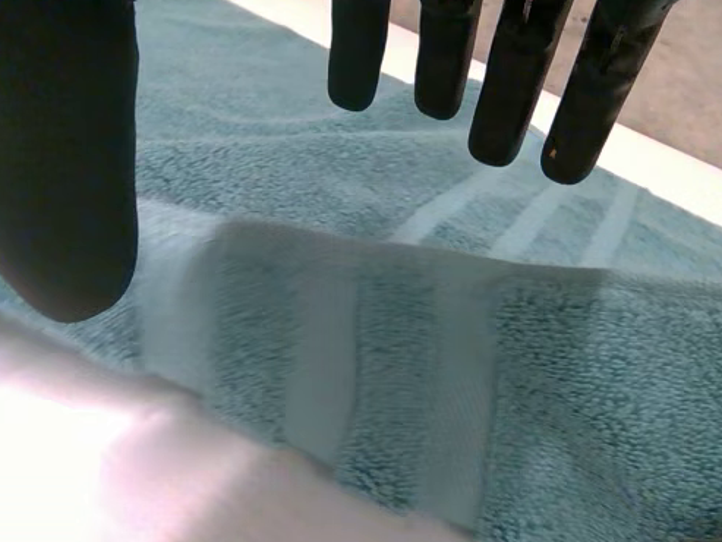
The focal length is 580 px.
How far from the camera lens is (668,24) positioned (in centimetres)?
54.0

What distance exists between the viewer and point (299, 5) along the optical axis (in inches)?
25.38

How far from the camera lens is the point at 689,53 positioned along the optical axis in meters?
0.542

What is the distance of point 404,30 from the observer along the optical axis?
2.132 ft

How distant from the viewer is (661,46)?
0.550 m

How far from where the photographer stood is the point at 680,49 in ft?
1.786

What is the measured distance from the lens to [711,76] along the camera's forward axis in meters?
0.541
